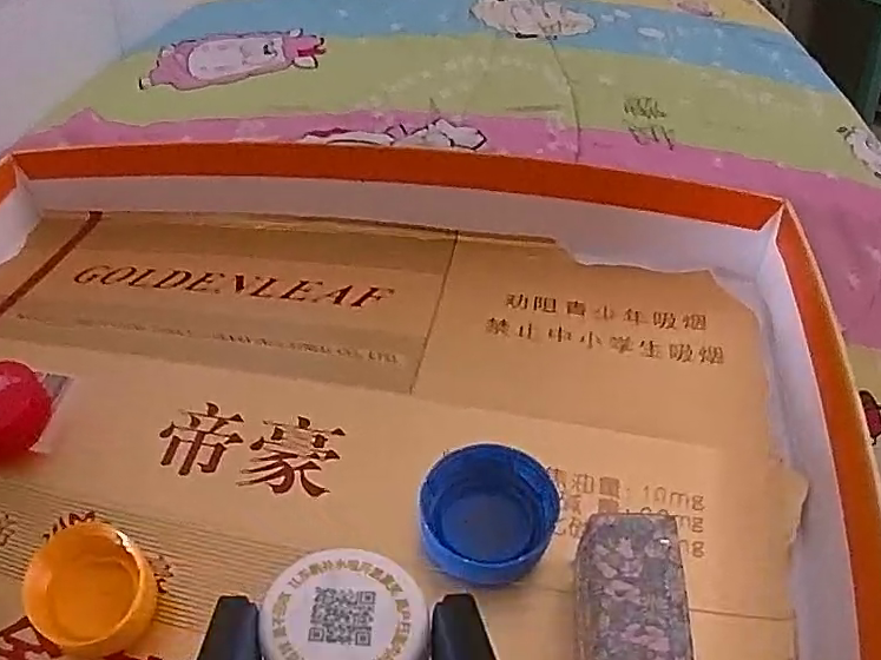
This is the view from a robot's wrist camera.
Imagine sliding the red cap at (0, 407) to where the blue cap at (491, 502) is: how far left/right, up/down and forward/back does it go, by the camera's axes? 13 cm to the right, 2 cm down and 2 cm back
In the image, is the red cap at (0, 407) up or down from the white cap at (347, 619)? up
For the orange-rimmed shallow box at (275, 332) to reach the white cap at (347, 619), which vertical direction in the image does it need to move? down
